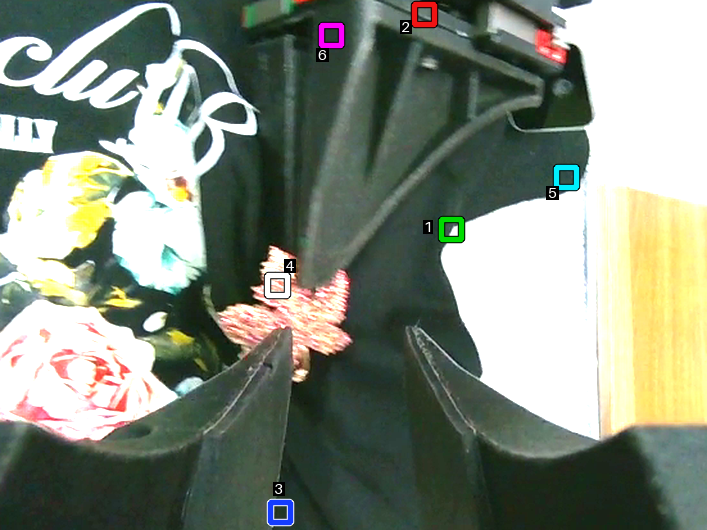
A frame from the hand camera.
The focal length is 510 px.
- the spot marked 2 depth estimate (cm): 14.1
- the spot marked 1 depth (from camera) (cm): 22.9
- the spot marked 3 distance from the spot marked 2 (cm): 18.1
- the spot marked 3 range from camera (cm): 19.4
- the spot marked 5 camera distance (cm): 28.0
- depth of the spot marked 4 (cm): 15.5
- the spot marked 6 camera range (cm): 13.7
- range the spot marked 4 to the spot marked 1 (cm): 10.2
